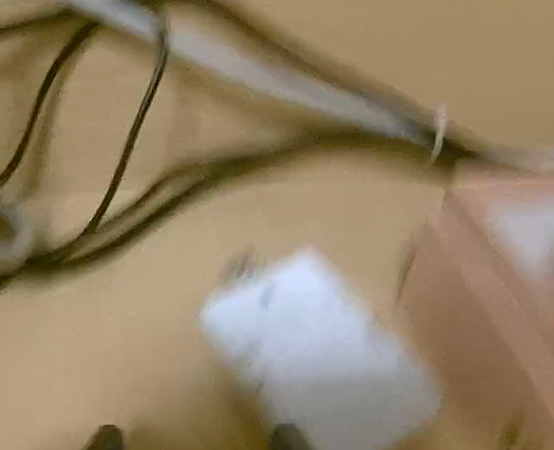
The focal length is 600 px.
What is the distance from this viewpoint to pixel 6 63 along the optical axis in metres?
0.22

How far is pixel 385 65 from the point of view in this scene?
270 millimetres

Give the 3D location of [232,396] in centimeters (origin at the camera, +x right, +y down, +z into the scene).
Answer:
(-1.4, 5.7, 19.5)

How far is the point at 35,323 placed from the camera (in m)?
0.21

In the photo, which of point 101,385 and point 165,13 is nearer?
point 101,385

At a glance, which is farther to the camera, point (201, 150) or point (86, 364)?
point (201, 150)

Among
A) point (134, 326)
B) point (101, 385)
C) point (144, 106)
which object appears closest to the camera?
point (101, 385)

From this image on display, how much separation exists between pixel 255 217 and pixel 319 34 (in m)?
0.09

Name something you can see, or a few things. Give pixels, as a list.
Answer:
- white USB hub [319,354]
- pink box [535,343]

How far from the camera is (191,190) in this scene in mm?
280

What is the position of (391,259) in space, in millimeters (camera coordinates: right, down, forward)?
(51, 14, 263)

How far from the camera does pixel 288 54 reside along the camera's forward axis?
10.06 inches

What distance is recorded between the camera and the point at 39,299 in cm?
21.7

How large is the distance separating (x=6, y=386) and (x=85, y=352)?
1.21 inches

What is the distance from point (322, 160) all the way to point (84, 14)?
136 millimetres

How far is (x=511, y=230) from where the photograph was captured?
0.21 m

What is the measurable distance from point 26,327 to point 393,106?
19.3 cm

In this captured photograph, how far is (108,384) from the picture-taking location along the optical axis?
0.19 metres
